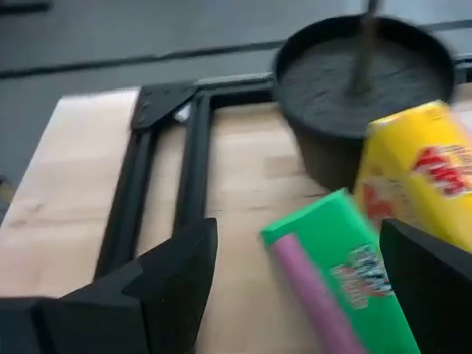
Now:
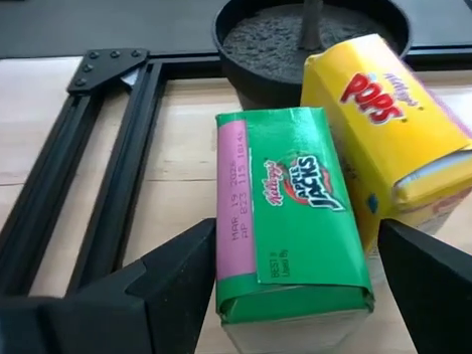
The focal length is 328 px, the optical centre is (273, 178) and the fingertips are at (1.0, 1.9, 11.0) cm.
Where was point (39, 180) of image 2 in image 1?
[119, 218]
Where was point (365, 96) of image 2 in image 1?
[435, 169]
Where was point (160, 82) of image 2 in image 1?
[211, 113]
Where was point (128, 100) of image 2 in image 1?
[184, 133]
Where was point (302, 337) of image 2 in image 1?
out of view
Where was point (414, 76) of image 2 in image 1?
out of view
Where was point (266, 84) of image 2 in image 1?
[323, 135]
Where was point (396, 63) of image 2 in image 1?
[461, 133]
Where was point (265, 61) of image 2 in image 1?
[319, 106]
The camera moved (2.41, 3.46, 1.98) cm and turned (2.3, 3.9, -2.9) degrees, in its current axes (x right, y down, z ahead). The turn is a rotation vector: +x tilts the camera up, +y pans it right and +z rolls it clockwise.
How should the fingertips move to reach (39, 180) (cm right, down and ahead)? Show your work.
Same point in image 1: (119, 218)
Lens distortion: small
Corrected for the turn = (119, 218) rotated by (-2.3, -3.9, 2.9) degrees = (88, 224)
Parallax in x = 88 − 39 = 49 px
Pixels from centre = 88 − 273 = -185 px
Depth = (focal length × move right − pixels from centre × move ahead) / parallax = (328 × 2.41 − (-185) × 1.98) / 49 = (790.48 − (-366.3)) / 49 = 1156.78 / 49 = 23.6 cm
Right of the camera ≈ -17.1 cm
Down from the camera ≈ 0.2 cm
Offset = (right, down, depth) − fingertips = (-17.1, 0.2, 23.6) − (1.0, 1.9, 11.0) = (-18.1, -1.7, 12.6) cm
Is that point where the fingertips would close? no
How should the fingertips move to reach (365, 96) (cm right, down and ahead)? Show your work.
Same point in image 1: (435, 169)
Lens distortion: small
Corrected for the turn = (435, 169) rotated by (-2.3, -3.9, 2.9) degrees = (408, 190)
Parallax in y = 190 − 96 = 94 px
Pixels from centre = 190 − 178 = 12 px
Depth = (focal length × move down − pixels from centre × move ahead) / parallax = (328 × 3.46 − 12 × 1.98) / 94 = (1134.88 − 23.76) / 94 = 1111.12 / 94 = 11.8 cm
Right of the camera = (x − centre x) × depth / focal length = (365 − 273) × 11.8 / 328 = 3.3 cm
Down from the camera = (y − centre y) × depth / focal length = (96 − 178) × 11.8 / 328 = -3.0 cm
Offset = (right, down, depth) − fingertips = (3.3, -3.0, 11.8) − (1.0, 1.9, 11.0) = (2.3, -4.9, 0.8) cm
Is that point where the fingertips would close? no
